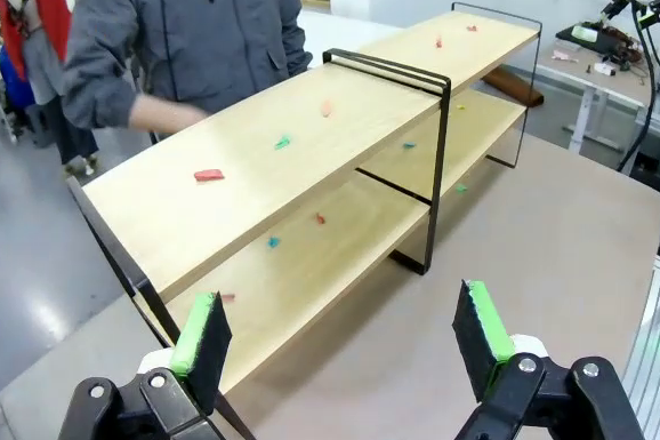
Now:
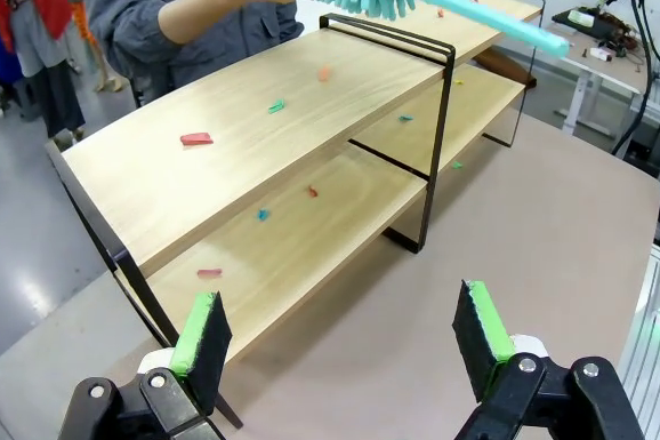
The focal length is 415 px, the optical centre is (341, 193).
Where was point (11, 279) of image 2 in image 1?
[27, 303]
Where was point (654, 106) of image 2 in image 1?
[659, 118]
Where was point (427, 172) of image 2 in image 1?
[429, 197]
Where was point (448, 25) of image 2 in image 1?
[445, 55]
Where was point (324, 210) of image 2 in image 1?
[332, 236]
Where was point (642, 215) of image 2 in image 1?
[645, 229]
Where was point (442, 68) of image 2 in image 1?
[439, 98]
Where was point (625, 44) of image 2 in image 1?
[628, 57]
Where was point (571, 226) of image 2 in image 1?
[574, 244]
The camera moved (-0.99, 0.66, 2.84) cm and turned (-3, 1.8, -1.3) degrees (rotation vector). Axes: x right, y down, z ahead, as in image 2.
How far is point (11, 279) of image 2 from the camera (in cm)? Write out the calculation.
Match in image 1: (27, 303)
Lens distortion: too large to triangulate
Estimated depth: about 152.6 cm
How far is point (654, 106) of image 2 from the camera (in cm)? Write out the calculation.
Match in image 1: (659, 118)
Lens distortion: too large to triangulate
Estimated depth: about 141.1 cm
